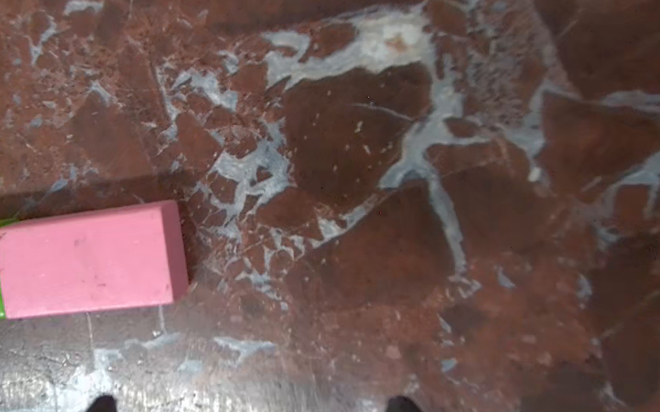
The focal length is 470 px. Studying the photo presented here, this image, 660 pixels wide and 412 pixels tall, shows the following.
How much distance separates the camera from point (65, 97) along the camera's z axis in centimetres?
15.0

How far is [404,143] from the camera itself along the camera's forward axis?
0.151 metres

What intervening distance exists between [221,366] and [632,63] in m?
0.151

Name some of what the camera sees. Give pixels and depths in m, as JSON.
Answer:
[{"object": "pink block", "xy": [92, 256], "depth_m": 0.144}]

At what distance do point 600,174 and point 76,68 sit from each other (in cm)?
16.7

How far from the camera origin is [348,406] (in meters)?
0.165

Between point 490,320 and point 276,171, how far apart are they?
77 millimetres

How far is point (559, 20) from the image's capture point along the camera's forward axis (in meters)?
0.144

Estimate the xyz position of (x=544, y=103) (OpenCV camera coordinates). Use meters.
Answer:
(0.061, -0.029, 0.148)

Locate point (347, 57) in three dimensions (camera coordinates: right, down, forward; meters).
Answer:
(0.004, -0.044, 0.147)

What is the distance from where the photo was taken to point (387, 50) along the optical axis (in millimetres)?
146

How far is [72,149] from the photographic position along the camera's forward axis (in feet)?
0.503

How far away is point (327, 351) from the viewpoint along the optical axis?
0.532 feet

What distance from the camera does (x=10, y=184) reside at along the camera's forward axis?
0.511 feet

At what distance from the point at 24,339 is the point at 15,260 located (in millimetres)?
37
